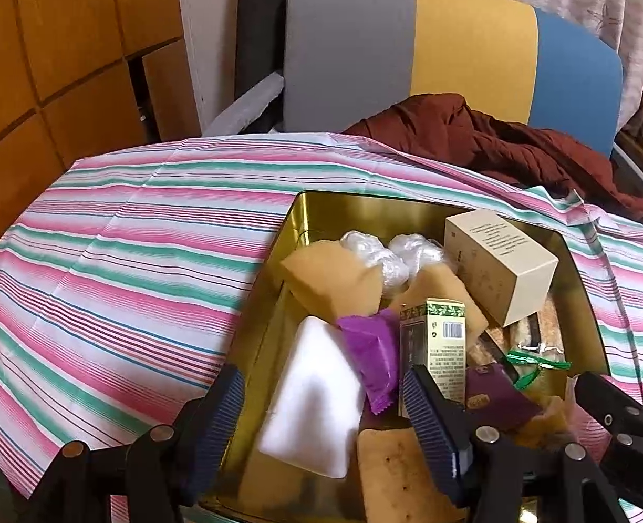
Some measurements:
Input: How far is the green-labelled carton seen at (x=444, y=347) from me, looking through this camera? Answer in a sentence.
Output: The z-distance from the camera to the green-labelled carton seen at (x=444, y=347) is 0.169 metres.
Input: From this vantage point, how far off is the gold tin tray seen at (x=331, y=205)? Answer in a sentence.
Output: The depth of the gold tin tray seen at (x=331, y=205) is 0.313 metres.
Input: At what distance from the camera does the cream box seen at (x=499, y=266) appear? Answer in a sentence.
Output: The cream box seen at (x=499, y=266) sits 0.210 metres from the camera.
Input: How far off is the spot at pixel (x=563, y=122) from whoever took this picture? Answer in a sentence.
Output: The image puts the spot at pixel (x=563, y=122) at a depth of 0.738 metres.
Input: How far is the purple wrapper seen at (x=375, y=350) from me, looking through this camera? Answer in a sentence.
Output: The image puts the purple wrapper seen at (x=375, y=350) at a depth of 0.187 metres.
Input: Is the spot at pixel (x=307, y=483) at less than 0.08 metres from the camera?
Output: no
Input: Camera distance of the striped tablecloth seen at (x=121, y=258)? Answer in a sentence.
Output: The image puts the striped tablecloth seen at (x=121, y=258) at a depth of 0.333 metres.
